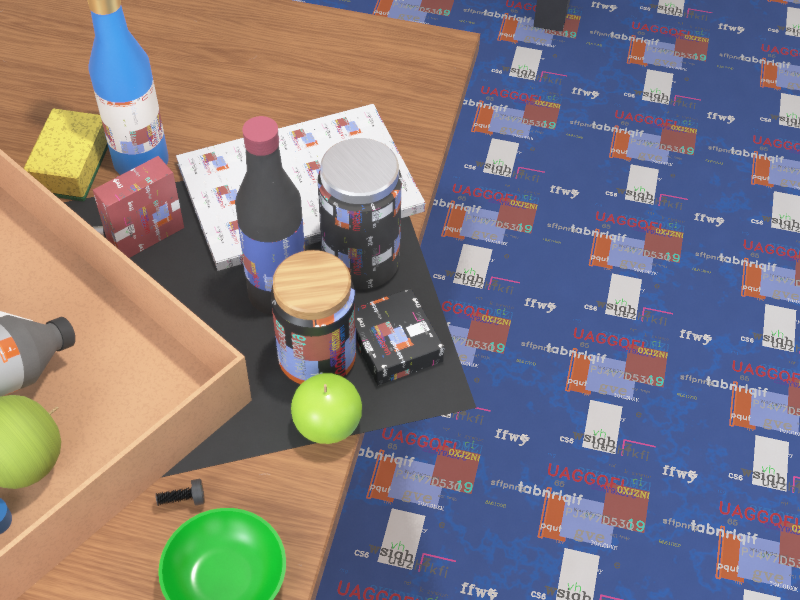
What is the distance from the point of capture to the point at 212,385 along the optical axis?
1.041 metres

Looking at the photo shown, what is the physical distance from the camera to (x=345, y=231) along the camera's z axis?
1.116 metres

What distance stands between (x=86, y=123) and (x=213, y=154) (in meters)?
0.138

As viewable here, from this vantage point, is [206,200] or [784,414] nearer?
[206,200]

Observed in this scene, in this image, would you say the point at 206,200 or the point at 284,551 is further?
the point at 206,200

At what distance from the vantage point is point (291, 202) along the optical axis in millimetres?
1063

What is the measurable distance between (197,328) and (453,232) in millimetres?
1038

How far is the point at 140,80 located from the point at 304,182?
20.0cm

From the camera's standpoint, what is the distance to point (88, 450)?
42.44 inches

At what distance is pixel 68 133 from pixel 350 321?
410 millimetres

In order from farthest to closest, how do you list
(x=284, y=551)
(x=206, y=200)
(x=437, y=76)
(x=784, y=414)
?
1. (x=784, y=414)
2. (x=437, y=76)
3. (x=206, y=200)
4. (x=284, y=551)

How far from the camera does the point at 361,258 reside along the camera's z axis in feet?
3.758

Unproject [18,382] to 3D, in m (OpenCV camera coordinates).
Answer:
(-0.337, 0.073, 1.050)

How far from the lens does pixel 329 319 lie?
1041 mm

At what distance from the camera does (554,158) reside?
7.159 ft

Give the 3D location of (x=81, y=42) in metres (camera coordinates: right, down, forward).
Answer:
(-0.375, -0.303, 1.400)

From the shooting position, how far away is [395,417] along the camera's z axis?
3.634ft
